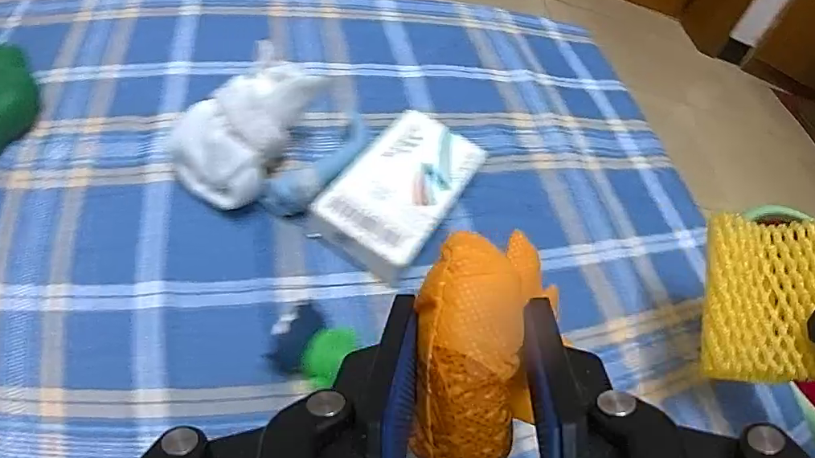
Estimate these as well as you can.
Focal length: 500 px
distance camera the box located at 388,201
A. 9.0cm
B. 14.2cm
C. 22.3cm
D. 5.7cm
C
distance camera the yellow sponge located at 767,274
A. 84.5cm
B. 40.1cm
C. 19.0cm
C
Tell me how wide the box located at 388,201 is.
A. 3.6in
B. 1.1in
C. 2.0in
C
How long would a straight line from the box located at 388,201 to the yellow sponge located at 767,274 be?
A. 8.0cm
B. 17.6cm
B
